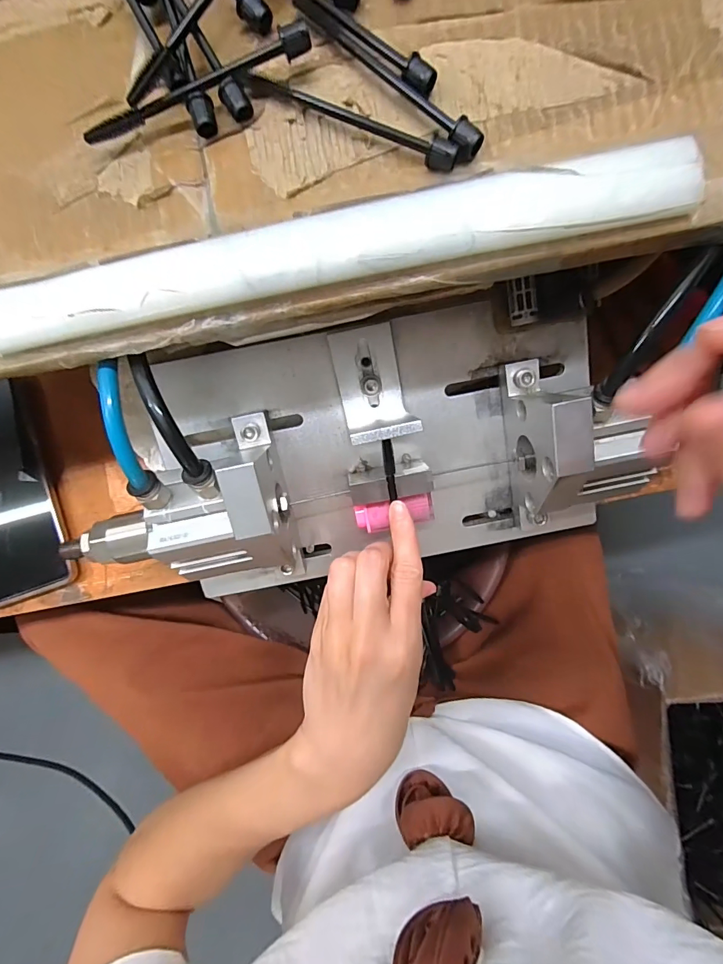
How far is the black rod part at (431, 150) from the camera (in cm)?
17.4
